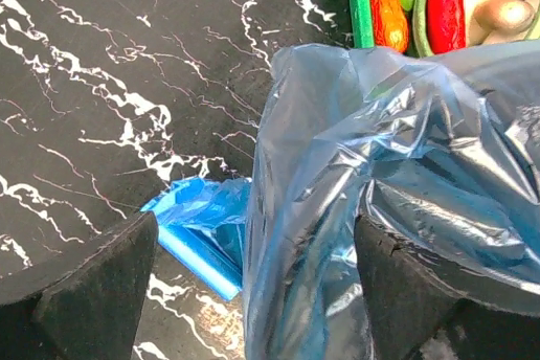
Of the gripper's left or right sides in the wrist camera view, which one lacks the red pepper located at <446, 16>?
left
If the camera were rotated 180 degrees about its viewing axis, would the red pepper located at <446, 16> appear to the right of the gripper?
no
